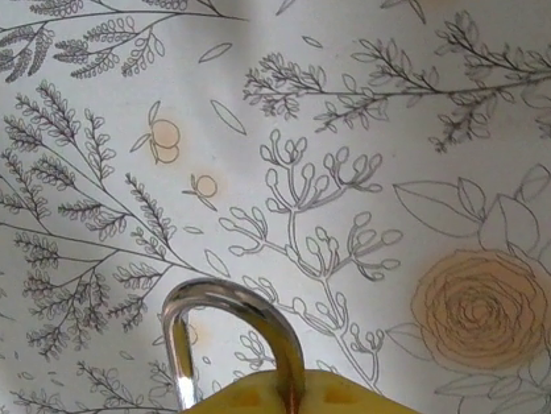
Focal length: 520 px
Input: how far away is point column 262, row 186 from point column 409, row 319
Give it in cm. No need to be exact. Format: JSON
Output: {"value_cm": 6}
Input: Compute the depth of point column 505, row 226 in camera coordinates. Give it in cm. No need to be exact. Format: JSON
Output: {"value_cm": 14}
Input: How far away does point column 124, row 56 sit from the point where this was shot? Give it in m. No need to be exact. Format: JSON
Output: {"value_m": 0.16}
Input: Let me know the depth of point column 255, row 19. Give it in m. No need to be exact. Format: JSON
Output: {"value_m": 0.14}
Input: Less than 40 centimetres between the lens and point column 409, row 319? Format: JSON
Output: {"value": true}
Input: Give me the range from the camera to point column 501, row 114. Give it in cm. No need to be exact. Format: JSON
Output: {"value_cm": 13}
